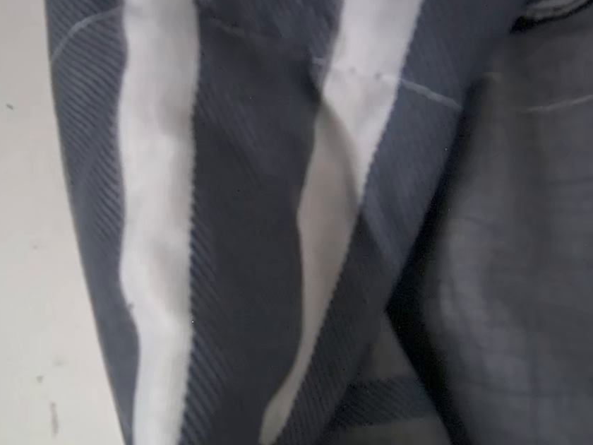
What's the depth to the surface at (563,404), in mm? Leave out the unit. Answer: 108
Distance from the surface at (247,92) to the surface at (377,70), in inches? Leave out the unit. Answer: 1.0
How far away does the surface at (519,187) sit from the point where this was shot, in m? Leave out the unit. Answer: 0.117
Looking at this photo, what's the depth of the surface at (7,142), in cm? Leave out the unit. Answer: 15.1
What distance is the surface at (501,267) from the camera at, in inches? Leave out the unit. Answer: 4.4
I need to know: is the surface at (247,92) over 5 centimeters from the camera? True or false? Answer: true
